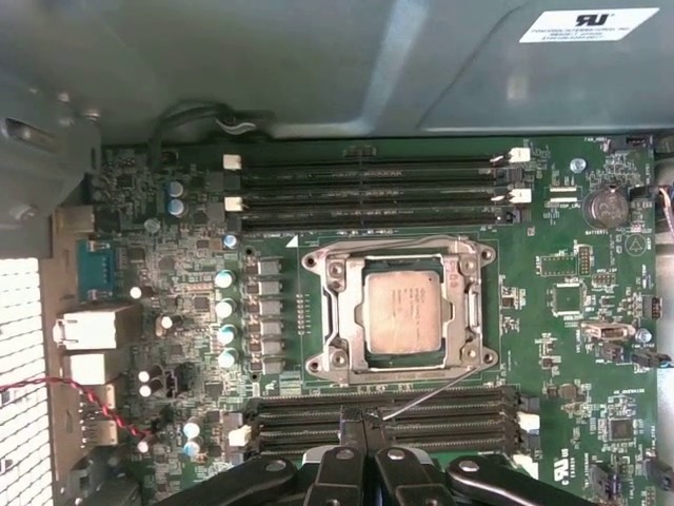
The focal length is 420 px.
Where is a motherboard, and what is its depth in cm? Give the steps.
Location: (310, 278)
Edge pixels: (142, 321), (654, 321)
Size in pixels = 654 - 142 = 512 px
Actual size ≈ 28.0 cm
Distance = focal length × actual size / size in pixels = 420 × 28.0 / 512 = 23.0 cm
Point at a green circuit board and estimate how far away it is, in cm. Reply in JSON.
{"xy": [565, 273], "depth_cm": 22.7}
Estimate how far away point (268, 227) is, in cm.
21.7
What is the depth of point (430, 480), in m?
0.095
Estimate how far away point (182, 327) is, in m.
0.219
